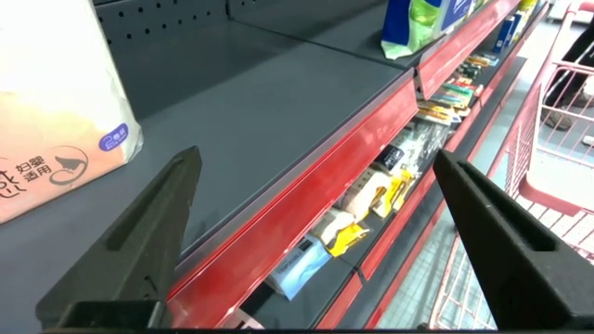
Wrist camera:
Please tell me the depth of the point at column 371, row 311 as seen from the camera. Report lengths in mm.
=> Estimated at 918 mm.
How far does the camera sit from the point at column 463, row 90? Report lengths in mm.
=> I'd say 1070 mm.
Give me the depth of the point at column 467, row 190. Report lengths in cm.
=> Roughly 10 cm.
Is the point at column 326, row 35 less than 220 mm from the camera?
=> no
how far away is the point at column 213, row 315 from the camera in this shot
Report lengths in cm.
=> 18 cm.
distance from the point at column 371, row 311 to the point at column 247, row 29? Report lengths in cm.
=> About 84 cm, straight-line.
